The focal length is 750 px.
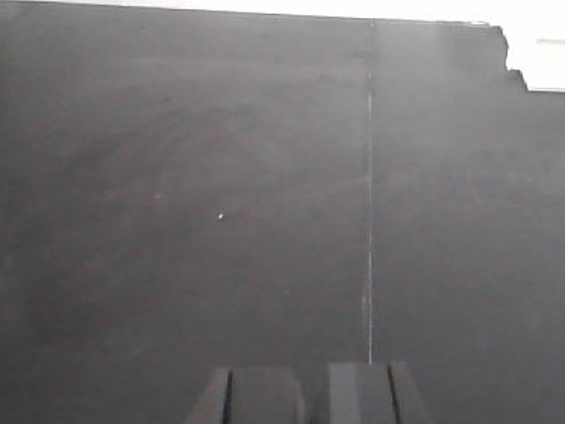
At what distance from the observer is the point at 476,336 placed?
360 millimetres

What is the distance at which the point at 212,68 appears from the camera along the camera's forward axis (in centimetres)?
68.0

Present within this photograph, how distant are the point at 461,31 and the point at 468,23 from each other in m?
0.030

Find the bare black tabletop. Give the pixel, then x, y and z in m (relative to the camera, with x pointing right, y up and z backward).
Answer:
[141,206], at (-0.087, 0.003, -0.465)

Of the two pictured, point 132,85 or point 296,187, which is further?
point 132,85

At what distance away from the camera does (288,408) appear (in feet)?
0.321

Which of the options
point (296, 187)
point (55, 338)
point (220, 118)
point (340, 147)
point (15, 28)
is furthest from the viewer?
point (15, 28)

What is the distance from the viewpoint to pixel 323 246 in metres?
0.429

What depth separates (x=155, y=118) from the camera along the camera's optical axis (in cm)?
58.3

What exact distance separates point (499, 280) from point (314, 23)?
1.563 feet

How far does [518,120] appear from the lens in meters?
0.587

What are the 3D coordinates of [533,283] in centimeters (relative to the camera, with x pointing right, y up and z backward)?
(13.6, -3.9, -39.8)

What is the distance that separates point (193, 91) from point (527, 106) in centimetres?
27.7

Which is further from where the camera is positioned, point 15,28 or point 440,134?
point 15,28

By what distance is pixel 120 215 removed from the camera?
456 millimetres

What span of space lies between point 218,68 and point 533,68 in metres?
0.274

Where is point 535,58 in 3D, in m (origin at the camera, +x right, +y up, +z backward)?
(0.211, 0.128, -0.622)

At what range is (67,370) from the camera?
13.34 inches
